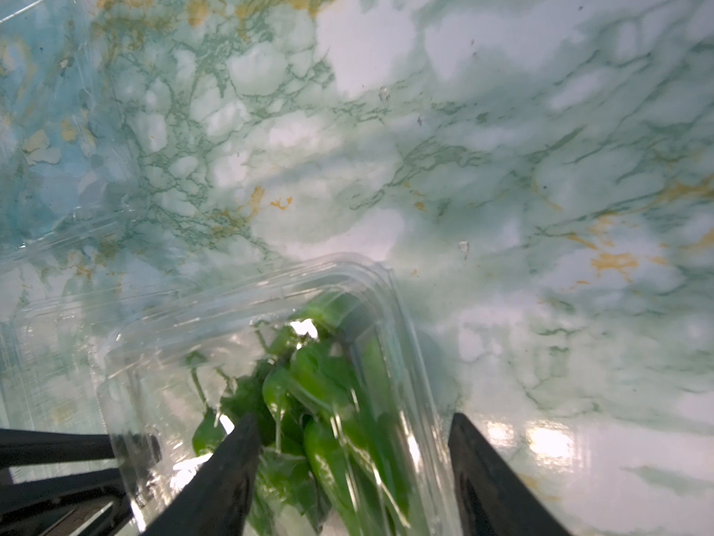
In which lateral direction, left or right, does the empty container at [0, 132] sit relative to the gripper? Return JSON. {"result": "left"}
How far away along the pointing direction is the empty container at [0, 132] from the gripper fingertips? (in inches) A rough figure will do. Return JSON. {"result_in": 8}
